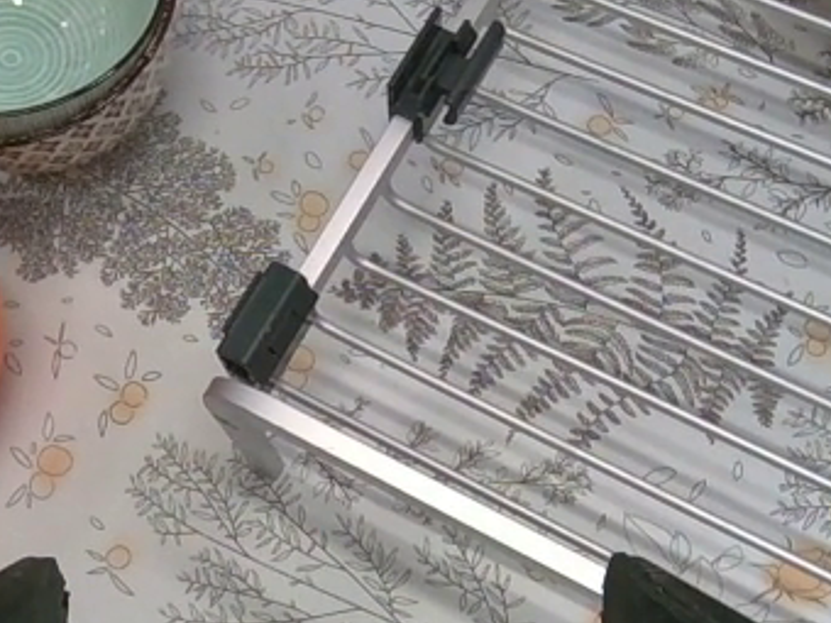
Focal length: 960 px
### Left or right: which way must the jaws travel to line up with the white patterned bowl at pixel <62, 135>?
left

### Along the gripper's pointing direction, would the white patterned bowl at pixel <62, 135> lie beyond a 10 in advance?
nope

